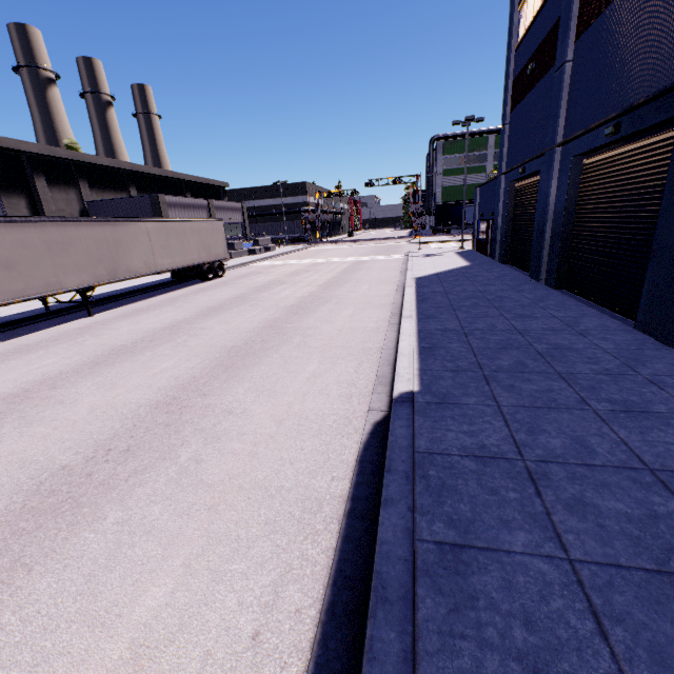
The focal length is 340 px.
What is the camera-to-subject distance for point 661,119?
284 inches

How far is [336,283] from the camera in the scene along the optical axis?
60.2ft

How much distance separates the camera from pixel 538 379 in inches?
227

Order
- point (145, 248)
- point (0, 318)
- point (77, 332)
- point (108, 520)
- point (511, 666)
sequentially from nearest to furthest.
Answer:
point (511, 666), point (108, 520), point (77, 332), point (0, 318), point (145, 248)

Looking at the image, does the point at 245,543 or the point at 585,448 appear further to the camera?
the point at 585,448

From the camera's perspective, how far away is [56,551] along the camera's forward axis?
3496mm

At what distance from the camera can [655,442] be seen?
4055 mm

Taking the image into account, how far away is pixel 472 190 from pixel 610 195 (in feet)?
179

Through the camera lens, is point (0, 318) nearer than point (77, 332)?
No

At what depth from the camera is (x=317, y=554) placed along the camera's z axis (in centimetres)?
326

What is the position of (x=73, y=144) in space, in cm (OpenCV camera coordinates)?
(-4418, -3219, 5644)

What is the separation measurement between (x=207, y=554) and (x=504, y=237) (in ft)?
69.5

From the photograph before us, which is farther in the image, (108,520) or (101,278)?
(101,278)

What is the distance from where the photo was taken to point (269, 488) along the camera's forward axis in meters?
4.14

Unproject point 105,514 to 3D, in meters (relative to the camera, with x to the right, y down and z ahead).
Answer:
(-2.69, 2.07, 3.92)

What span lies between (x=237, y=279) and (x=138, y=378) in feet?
52.5

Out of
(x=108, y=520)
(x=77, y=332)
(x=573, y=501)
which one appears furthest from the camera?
(x=77, y=332)

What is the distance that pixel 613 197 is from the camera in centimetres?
952

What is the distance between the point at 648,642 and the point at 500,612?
89cm

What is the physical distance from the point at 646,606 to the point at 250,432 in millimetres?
4642

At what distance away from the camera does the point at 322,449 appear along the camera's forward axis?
15.8 feet

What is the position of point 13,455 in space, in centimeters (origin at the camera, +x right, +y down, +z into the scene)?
(-497, 182, 517)

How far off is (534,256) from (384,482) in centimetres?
1392
